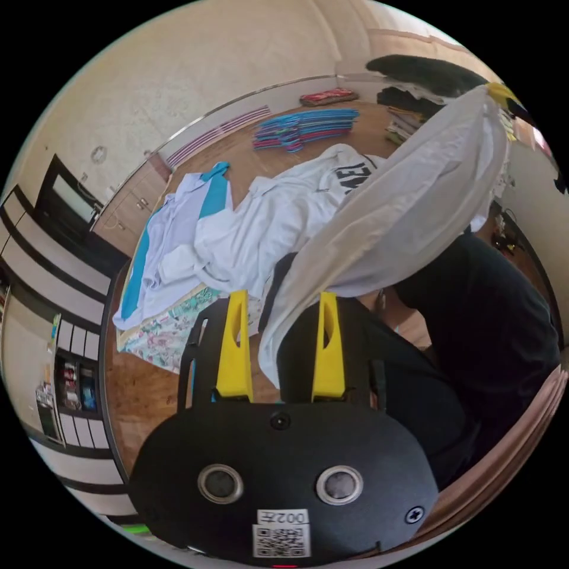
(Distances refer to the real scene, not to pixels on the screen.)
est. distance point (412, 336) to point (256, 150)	112 centimeters
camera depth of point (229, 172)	58 centimeters
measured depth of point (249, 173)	50 centimeters
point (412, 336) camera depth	59 centimeters
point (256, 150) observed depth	63 centimeters
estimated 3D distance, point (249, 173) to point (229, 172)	16 centimeters
